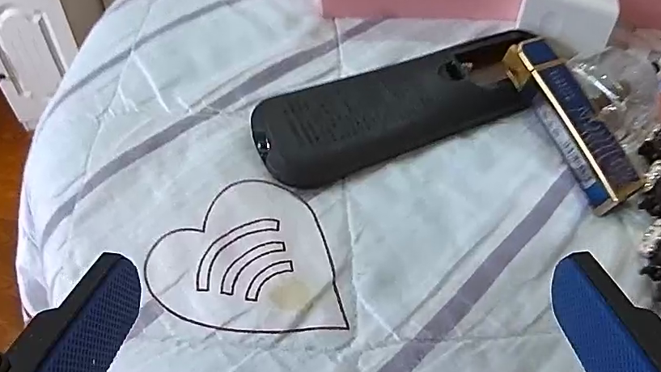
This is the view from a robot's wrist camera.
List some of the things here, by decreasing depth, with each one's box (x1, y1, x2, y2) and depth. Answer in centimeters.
clear bottle: [569, 47, 659, 152], 20.6 cm
black remote control: [251, 30, 531, 189], 18.7 cm

